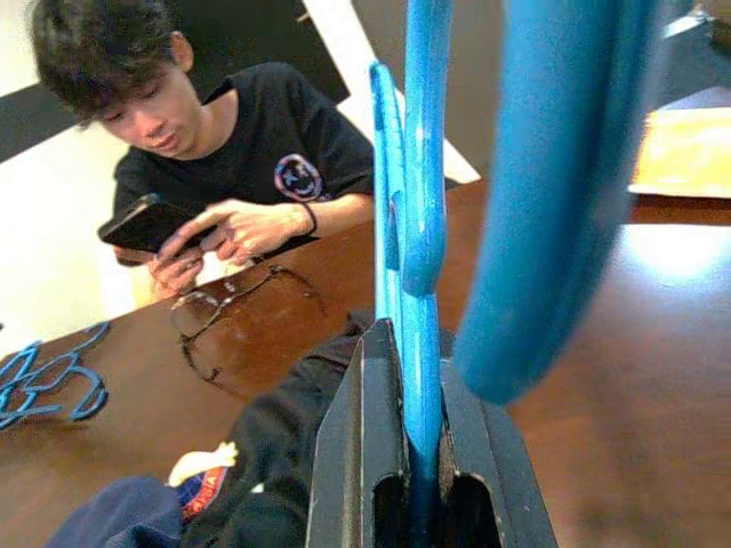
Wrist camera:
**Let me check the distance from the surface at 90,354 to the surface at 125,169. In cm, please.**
33.2 cm

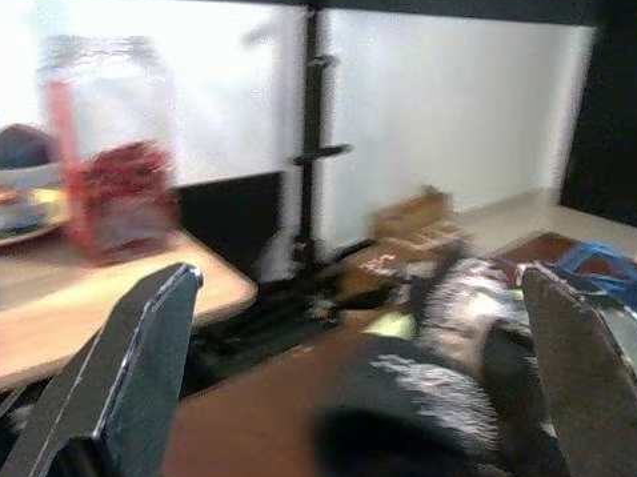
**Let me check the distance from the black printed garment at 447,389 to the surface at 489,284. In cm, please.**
10.9 cm

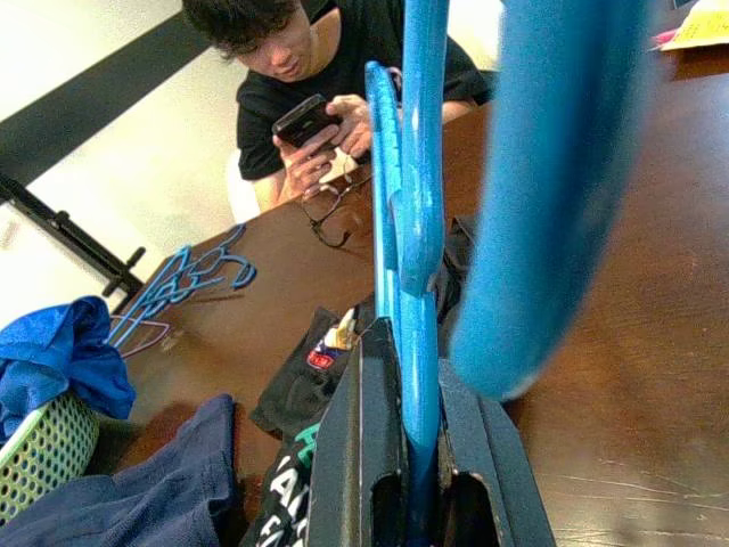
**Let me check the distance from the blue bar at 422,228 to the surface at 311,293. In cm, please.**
42.2 cm

